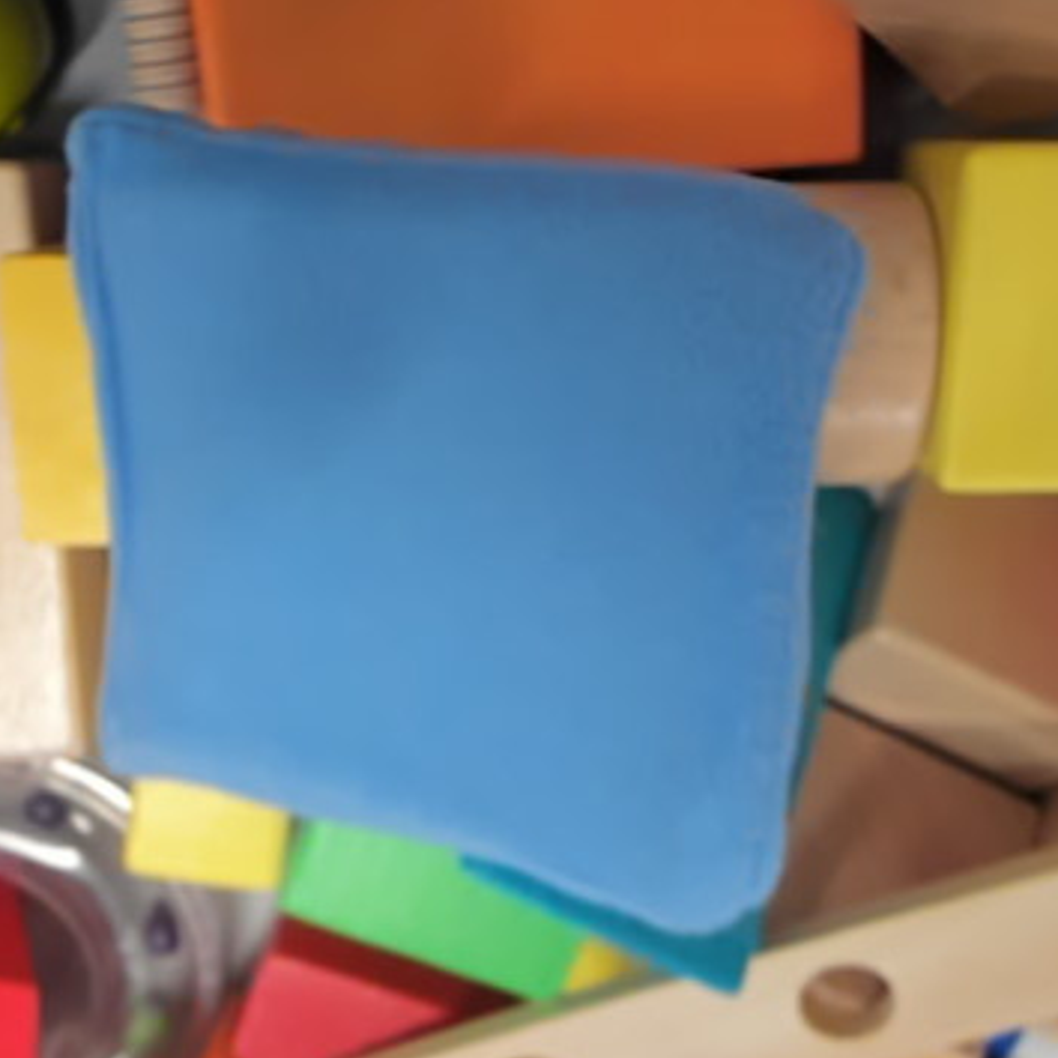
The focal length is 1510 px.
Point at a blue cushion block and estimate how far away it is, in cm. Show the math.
Pixel: (464, 422)
Endpoints: (389, 828), (472, 158)
Size in the image = √((472 − 389)² + (828 − 158)²) = 675 px
True size ≈ 7.2 cm
Distance from the camera = focal length × true size / size in the image = 1510 × 7.2 / 675 = 16.1 cm
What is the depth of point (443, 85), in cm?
20.7
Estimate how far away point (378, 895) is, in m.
0.220
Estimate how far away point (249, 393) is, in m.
0.165
